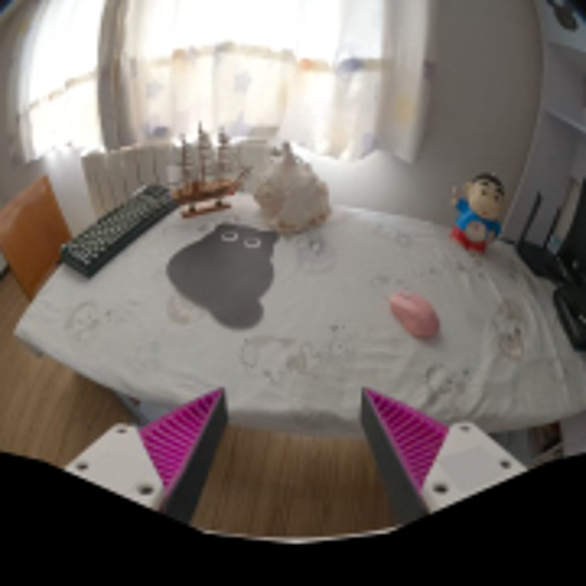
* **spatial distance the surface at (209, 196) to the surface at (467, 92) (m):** 0.894
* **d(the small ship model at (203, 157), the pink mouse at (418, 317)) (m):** 0.576
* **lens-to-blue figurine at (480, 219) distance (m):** 0.615
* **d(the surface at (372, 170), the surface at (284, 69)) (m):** 0.468
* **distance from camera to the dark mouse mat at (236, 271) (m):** 0.547
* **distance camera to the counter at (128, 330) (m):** 0.419
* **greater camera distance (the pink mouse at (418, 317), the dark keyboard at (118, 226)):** dark keyboard
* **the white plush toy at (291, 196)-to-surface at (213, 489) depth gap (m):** 0.231
